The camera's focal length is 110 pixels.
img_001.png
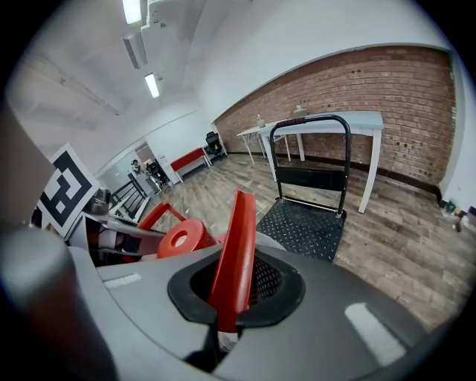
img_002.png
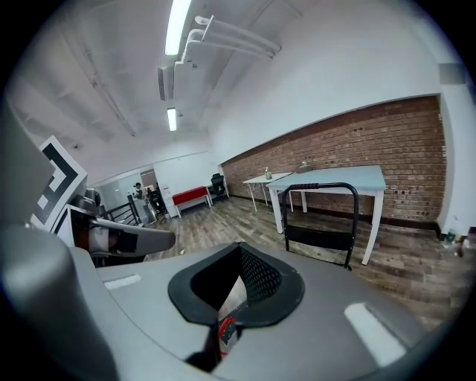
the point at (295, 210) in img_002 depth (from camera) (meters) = 1.97
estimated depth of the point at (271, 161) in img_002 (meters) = 2.25
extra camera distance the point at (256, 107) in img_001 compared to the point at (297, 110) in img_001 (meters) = 0.77
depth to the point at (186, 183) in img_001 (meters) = 3.22
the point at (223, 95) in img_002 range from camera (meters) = 2.52
